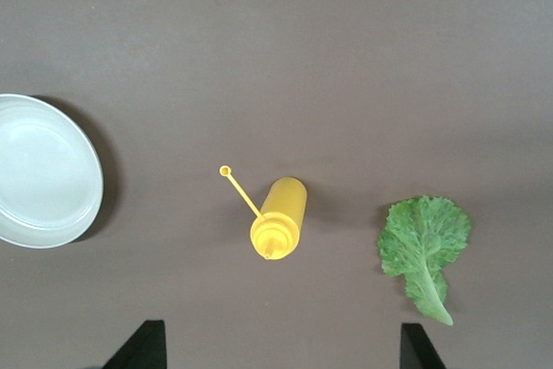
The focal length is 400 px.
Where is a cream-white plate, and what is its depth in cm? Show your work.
Position in the image: (39, 168)
Edge pixels: (41, 102), (41, 248)
Size in pixels = 248 - 102 = 146 px
Physical size ≈ 19.3 cm
Distance from the camera = focal length × physical size / size in pixels = 400 × 19.3 / 146 = 52.9 cm
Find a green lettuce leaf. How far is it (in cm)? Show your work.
Position in the image: (427, 230)
Edge pixels: (412, 298), (432, 197)
Size in pixels = √((432 - 412)² + (298 - 197)²) = 103 px
Physical size ≈ 13.6 cm
Distance from the camera = focal length × physical size / size in pixels = 400 × 13.6 / 103 = 52.8 cm
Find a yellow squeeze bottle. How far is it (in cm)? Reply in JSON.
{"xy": [277, 225], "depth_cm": 37.0}
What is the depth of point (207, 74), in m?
0.478
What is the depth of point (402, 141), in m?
0.489
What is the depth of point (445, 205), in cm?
50.0
